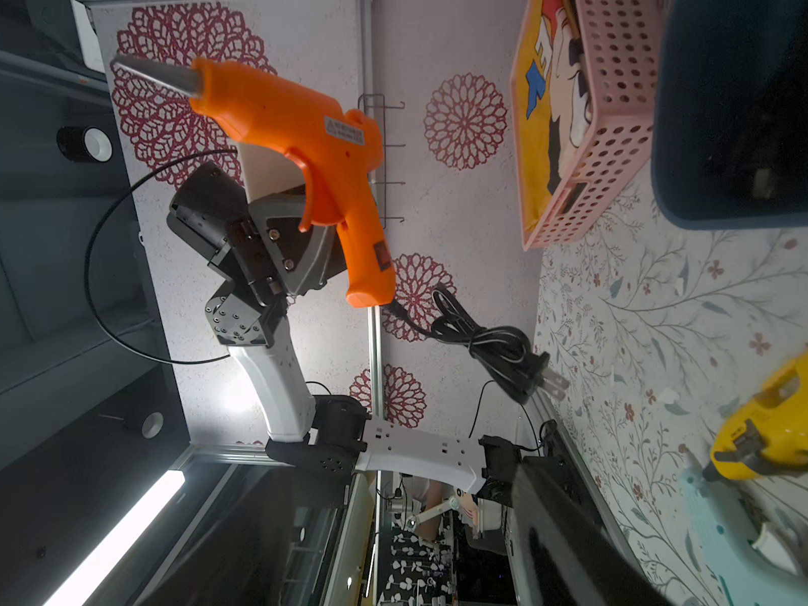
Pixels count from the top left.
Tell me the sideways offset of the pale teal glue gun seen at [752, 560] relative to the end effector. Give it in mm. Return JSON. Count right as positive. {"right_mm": 220}
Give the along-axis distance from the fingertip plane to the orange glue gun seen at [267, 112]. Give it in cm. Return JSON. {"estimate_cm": 11.9}
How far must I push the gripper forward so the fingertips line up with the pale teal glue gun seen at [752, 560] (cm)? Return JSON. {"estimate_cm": 6.2}
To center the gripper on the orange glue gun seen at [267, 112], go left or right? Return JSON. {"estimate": "left"}
